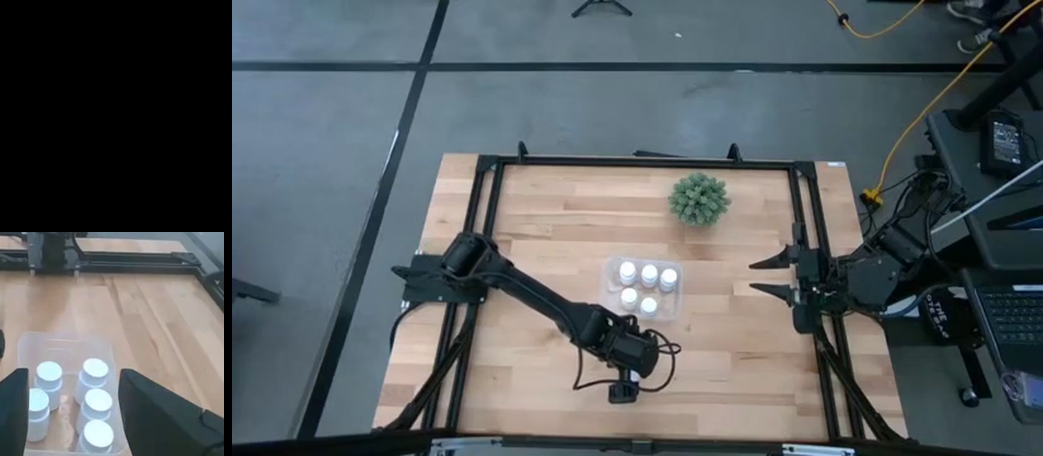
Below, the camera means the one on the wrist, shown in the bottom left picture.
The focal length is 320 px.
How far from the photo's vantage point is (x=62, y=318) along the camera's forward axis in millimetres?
637

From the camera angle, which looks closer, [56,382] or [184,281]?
[56,382]

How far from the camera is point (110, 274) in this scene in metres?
0.80

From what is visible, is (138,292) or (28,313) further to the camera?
(138,292)

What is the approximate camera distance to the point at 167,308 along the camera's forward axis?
73.2 centimetres

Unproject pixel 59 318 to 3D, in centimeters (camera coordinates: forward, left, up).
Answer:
(63.5, 10.7, 5.3)

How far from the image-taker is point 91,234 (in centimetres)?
304.1

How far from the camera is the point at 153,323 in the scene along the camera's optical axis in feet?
2.24

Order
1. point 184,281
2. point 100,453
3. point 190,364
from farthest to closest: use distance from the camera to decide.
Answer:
point 184,281
point 190,364
point 100,453

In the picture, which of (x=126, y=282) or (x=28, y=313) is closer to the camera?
(x=28, y=313)

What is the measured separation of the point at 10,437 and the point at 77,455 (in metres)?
0.32

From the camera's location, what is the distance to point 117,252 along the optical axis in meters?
0.85

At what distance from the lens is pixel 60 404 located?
0.48 metres

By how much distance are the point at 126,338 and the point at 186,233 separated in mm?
3096

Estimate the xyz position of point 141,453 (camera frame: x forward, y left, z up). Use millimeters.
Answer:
(88, -7, -29)

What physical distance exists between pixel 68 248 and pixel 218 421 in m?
0.74

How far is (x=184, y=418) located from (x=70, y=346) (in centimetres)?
51.2

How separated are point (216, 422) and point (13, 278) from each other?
2.318 ft

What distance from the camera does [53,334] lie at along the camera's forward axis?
596mm

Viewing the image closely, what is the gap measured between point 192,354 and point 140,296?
190mm

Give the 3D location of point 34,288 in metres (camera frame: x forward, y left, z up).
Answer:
(0.692, 0.176, 0.125)

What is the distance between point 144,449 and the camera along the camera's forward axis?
8.6 cm

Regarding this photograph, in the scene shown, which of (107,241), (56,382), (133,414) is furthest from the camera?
(107,241)
